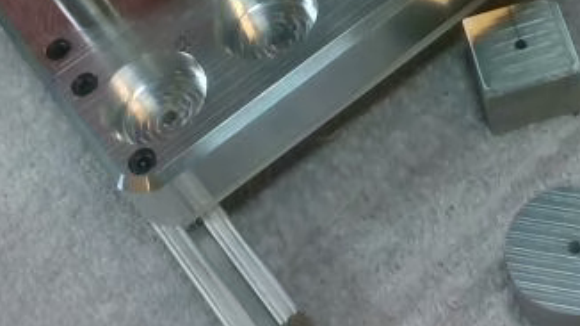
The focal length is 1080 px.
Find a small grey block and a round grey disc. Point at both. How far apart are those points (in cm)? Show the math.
Small grey block: pixel (523, 57), depth: about 42.4 cm
Round grey disc: pixel (575, 241), depth: about 38.1 cm
Difference in the image plane: about 6.7 cm
Depth difference = 42.4 - 38.1 = 4.3 cm
Distance = sqrt(difference in the image plane^2 + depth difference^2) = sqrt(6.7^2 + 4.3^2) = 8.0 cm
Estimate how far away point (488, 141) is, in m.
0.440
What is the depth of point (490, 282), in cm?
40.8
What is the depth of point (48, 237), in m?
0.451
